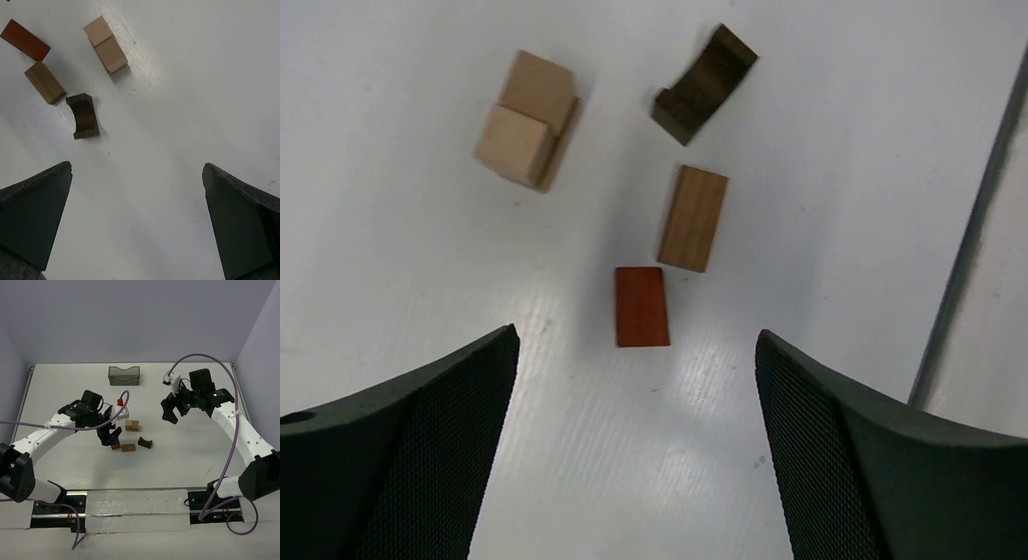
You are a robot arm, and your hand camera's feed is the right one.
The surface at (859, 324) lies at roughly 11.6 inches from the camera.
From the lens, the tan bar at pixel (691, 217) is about 10.7 inches away.
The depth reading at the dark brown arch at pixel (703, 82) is 10.6 inches.
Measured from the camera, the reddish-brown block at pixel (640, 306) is 10.3 inches away.
